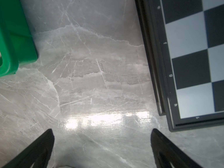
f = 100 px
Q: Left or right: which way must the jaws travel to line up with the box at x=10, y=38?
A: left
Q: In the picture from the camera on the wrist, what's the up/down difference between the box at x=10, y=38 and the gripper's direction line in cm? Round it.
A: up 7 centimetres
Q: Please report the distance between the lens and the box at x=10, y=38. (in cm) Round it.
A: roughly 12 centimetres
